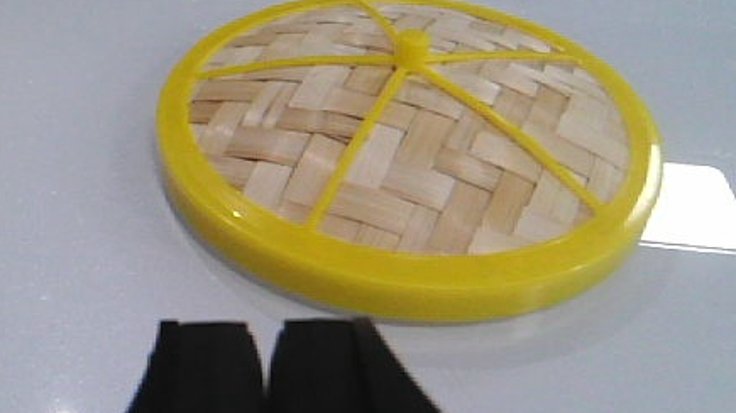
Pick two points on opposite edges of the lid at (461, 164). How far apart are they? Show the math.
True span ≈ 20.2 cm
Opposite edges: (158, 121), (656, 192)
Span in the image = sqrt((656 - 158)^2 + (192 - 121)^2) = 503 px
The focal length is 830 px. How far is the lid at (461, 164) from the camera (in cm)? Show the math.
Depth = focal length * true span / span in the image = 830 * 20.2 / 503 = 33.3 cm
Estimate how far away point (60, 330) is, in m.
0.289
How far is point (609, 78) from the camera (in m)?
0.388
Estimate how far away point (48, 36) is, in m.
0.447
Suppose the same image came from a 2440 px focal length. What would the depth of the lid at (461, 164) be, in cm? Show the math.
Depth = focal length * true span / span in the image = 2440 * 20.2 / 503 = 98.0 cm
